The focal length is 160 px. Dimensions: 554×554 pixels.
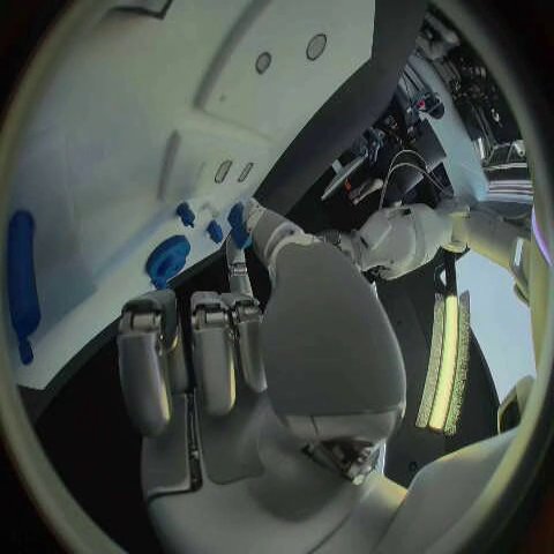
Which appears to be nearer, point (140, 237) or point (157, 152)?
point (157, 152)

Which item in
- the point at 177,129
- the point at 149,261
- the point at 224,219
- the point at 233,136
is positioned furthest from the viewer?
the point at 224,219

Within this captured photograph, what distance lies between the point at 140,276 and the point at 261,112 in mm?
191

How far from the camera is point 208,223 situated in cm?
20.2

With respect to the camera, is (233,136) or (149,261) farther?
(149,261)

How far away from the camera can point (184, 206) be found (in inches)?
5.01

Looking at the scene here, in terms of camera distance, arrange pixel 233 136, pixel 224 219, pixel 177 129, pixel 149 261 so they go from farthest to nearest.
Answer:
pixel 224 219 → pixel 149 261 → pixel 233 136 → pixel 177 129

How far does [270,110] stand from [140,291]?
0.235 meters

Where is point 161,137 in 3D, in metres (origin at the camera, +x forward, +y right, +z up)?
(0.062, -0.064, 0.064)

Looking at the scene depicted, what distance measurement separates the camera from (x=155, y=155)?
2.63 inches

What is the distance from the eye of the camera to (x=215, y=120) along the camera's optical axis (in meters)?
0.080

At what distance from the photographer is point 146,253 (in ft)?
0.428

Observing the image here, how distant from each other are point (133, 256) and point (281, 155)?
20.9 cm

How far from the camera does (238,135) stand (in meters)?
0.106

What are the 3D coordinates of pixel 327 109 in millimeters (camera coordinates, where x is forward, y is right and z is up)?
(161, 76, 187)

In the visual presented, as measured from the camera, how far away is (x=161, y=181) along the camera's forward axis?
8.6cm

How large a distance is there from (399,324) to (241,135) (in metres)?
2.371

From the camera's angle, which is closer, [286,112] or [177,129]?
[177,129]

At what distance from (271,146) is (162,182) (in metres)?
0.124

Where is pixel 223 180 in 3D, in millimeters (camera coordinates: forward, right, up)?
(140, -49, 77)

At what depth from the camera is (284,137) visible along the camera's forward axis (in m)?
0.160

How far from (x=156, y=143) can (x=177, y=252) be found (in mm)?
113

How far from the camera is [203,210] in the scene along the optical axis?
167mm
